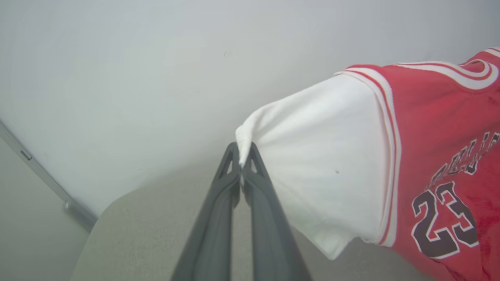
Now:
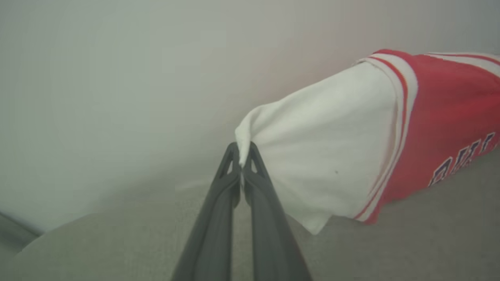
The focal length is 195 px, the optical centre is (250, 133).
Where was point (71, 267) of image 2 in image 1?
[148, 214]
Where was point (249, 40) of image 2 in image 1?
[229, 100]
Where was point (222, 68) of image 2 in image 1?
[215, 115]
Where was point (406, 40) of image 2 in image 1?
hidden
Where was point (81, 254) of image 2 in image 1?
[152, 209]
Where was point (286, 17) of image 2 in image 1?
[246, 88]
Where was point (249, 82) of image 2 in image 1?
[230, 121]
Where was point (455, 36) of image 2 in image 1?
hidden
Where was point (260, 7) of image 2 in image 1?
[233, 85]
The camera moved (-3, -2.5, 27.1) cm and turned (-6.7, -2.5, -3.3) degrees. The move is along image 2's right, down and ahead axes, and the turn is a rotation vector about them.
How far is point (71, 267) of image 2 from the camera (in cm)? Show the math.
Same point in image 1: (148, 214)
Lens distortion: too large to triangulate
Estimated depth ≈ 19.2 cm
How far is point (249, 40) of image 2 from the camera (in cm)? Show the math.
Same point in image 1: (229, 100)
Lens distortion: small
Corrected for the turn = (229, 100) rotated by (6.7, 2.5, 3.3) degrees = (240, 75)
Shift in y = 75 − 40 = 35 px
Pixels from centre = 75 − 133 = -58 px
Depth = (focal length × move down − pixels from centre × move ahead) ÷ shift = (195 × (-2.5) − (-58) × 27.1) ÷ 35 = (-487.5 − (-1571.8)) ÷ 35 = 1084.3 ÷ 35 = 31.0 cm
